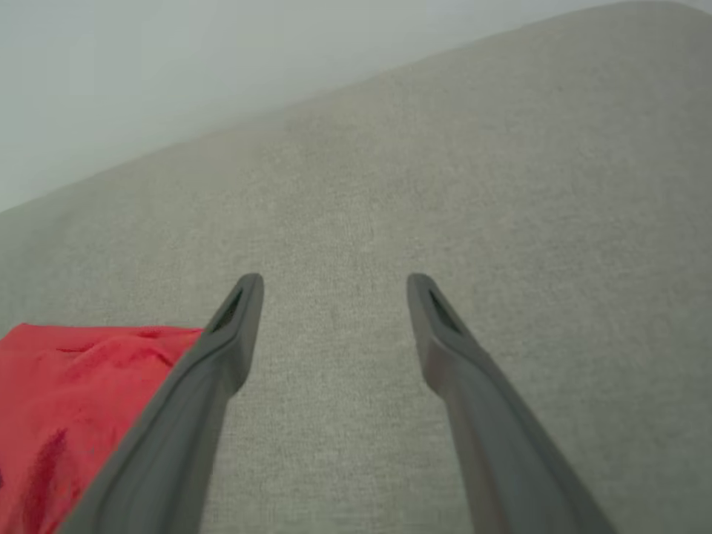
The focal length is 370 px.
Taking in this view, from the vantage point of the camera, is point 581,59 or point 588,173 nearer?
point 588,173

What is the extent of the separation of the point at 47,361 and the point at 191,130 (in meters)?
0.507

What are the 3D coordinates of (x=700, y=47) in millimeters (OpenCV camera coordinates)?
(269, -171, 281)

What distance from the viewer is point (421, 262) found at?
22.6 centimetres

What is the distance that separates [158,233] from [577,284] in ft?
1.067

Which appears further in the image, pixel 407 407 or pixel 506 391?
pixel 407 407

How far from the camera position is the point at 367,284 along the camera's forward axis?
0.744ft

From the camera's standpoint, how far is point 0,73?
522 mm

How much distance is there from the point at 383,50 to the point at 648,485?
574 millimetres

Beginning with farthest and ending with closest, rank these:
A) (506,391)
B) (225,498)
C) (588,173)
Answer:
1. (588,173)
2. (225,498)
3. (506,391)

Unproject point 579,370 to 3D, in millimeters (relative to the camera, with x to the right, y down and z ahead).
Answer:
(106, 49, 177)

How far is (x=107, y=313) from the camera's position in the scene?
0.278m

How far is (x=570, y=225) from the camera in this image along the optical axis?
0.708 feet

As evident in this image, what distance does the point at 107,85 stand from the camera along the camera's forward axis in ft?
1.817

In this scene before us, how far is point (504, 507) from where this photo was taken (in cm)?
5.6

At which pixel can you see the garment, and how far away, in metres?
[50,401], 0.206 metres

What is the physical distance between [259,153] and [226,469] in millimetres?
275

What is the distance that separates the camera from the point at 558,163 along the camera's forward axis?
0.241 meters
